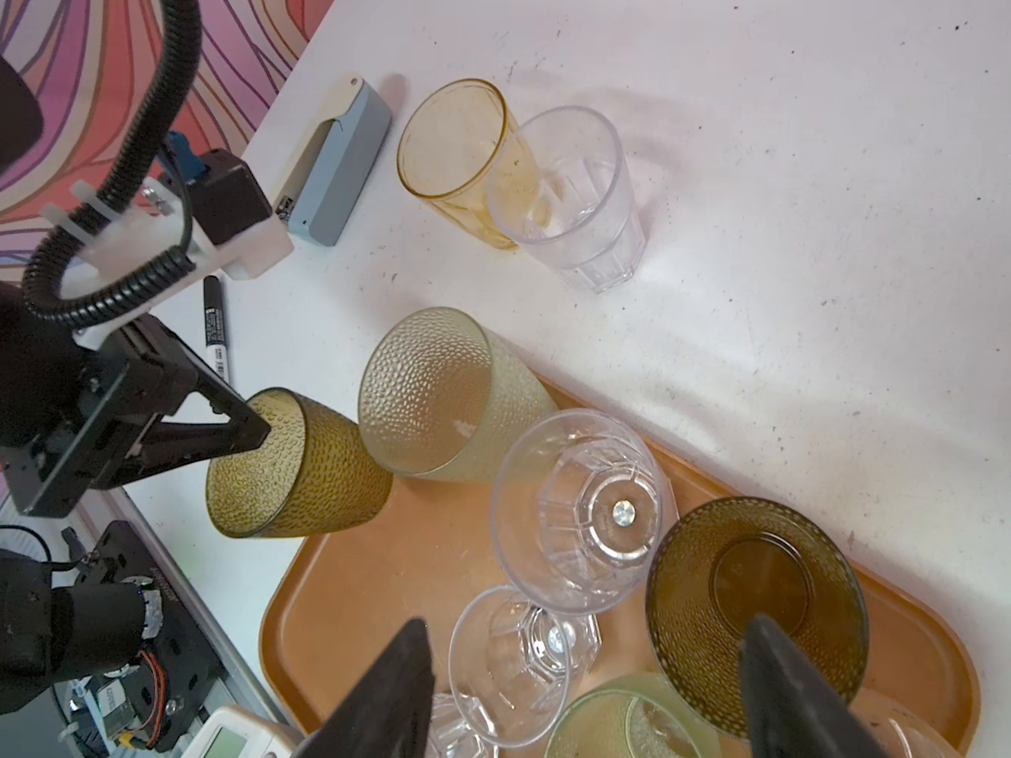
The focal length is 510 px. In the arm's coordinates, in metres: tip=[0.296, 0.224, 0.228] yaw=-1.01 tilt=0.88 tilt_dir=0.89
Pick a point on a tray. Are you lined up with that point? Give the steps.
Tray: pixel (411, 563)
Going straight down, the gripper lands at: (684, 598)
Error right in the picture ≈ -0.202 m
Error up in the picture ≈ 0.011 m
Picture right, in the arm's axes = (cos(yaw), sin(yaw)) = (cos(-1.01), sin(-1.01)) = (0.532, -0.847)
Picture up, in the arm's axes = (-sin(yaw), cos(yaw)) = (0.847, 0.532)
Move = error right · picture right + error up · picture up = -0.202 · (0.532, -0.847) + 0.011 · (0.847, 0.532) = (-0.098, 0.177) m
New position = tip + move = (0.296, 0.224) + (-0.098, 0.177) = (0.198, 0.401) m
Length of the move = √((-0.098)² + 0.177²) = 0.202 m
Lined up (within 0.02 m)? 0.202 ≥ 0.02, so no
